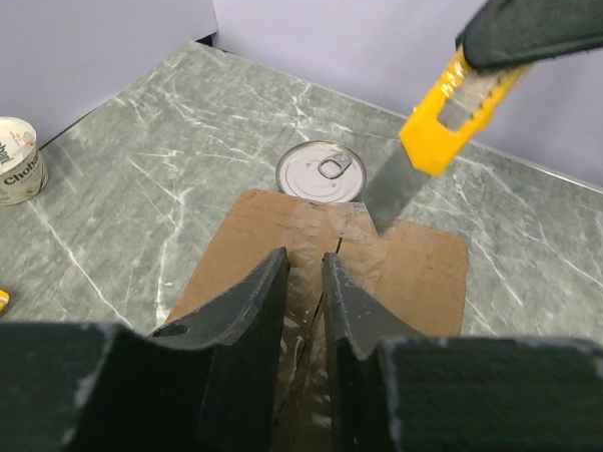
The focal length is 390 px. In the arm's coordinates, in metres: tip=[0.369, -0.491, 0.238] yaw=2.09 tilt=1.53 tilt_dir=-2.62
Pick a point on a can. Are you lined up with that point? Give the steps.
Can: pixel (23, 168)
Going straight down, the gripper lands at: (303, 264)
Offset right in the picture ≈ -0.301 m
Offset up in the picture ≈ 0.201 m
Picture right, in the arm's axes = (cos(yaw), sin(yaw)) = (cos(2.09), sin(2.09)) = (-0.496, 0.868)
Picture up, in the arm's axes = (-sin(yaw), cos(yaw)) = (-0.868, -0.496)
Move = offset right * picture right + offset up * picture up = -0.301 * (-0.496, 0.868) + 0.201 * (-0.868, -0.496) = (-0.025, -0.361) m
Target = tip + move = (0.369, -0.491) + (-0.025, -0.361) = (0.344, -0.852) m
Length of the move = sqrt((-0.025)^2 + (-0.361)^2) = 0.362 m
Lined up (within 0.02 m)? 0.362 >= 0.02, so no
